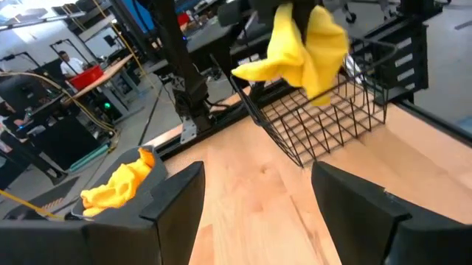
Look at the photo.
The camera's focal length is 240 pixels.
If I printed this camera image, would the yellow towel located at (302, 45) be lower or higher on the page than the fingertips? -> higher
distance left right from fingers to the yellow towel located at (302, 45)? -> 7 cm right
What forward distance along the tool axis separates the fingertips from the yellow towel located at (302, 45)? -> 23 cm
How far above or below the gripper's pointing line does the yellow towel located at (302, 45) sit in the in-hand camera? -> 6 cm up
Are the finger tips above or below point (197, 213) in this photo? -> above
